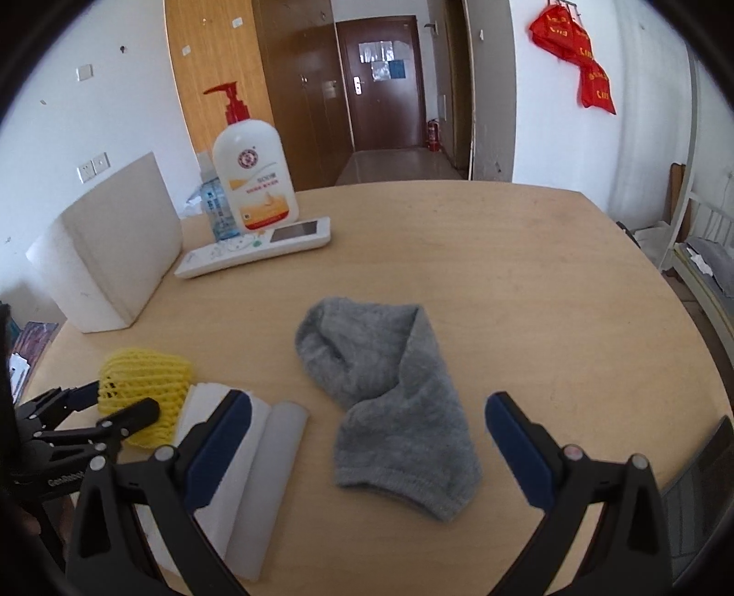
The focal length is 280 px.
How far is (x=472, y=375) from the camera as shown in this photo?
16.1cm

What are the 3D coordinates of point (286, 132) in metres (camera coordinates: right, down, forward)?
(-0.490, -1.077, 1.380)

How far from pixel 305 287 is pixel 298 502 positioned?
172 millimetres

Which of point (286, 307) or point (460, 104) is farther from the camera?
point (460, 104)

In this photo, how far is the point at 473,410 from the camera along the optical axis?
144 mm

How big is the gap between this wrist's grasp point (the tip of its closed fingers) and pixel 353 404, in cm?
1.6

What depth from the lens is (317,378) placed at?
16.0cm

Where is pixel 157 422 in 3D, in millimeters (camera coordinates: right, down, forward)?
(-137, 72, 134)

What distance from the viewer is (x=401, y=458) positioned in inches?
4.48

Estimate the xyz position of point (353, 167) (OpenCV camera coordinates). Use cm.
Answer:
(-16.5, -165.5, 291.5)

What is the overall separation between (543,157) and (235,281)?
1.576 meters

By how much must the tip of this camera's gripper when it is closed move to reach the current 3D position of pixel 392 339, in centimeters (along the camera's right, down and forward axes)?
(1.1, -2.3, 0.4)

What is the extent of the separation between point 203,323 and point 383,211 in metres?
0.237

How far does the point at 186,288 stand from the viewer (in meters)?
0.273

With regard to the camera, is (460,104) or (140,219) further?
(460,104)

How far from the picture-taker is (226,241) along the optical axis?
289mm

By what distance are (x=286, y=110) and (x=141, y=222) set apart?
158.2 centimetres

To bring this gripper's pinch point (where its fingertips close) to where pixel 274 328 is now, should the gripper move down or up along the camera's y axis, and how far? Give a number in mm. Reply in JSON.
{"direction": "up", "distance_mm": 24}

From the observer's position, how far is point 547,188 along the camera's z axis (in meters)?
0.355

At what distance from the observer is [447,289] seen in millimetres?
217

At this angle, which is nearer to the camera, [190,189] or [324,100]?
[190,189]

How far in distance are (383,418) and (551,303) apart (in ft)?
0.548

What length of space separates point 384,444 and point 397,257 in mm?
176

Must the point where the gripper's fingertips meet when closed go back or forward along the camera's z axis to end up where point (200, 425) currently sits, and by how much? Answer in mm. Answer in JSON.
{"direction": "back", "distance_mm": 53}

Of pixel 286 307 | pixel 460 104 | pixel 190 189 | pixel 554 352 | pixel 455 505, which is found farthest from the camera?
pixel 460 104

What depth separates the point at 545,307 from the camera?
0.190 metres

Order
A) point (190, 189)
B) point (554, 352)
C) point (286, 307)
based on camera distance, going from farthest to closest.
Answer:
point (190, 189) > point (286, 307) > point (554, 352)
